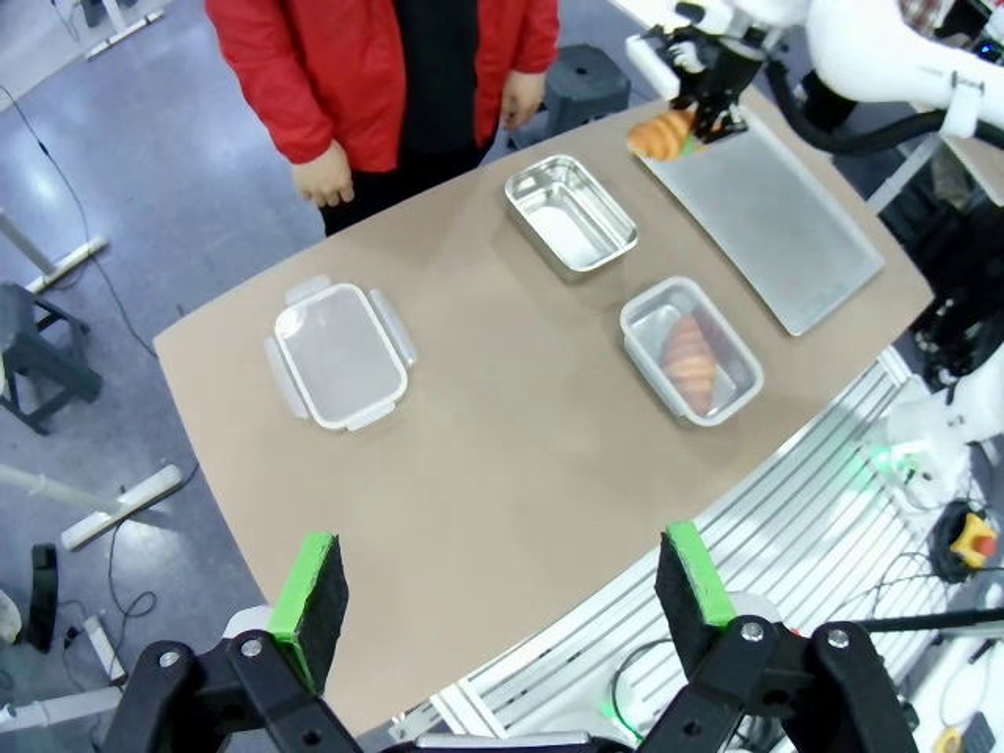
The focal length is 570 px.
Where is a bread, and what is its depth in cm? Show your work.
Position in the image: (687, 361)
Opposite edges: (672, 330), (710, 405)
Apparent size = √((710 - 672)² + (405 - 330)²) = 84 px
Real size ≈ 11.4 cm
Distance = focal length · real size / apparent size = 570 · 11.4 / 84 = 77.4 cm
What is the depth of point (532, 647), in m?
0.74
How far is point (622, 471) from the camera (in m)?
0.70
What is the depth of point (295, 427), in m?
0.69
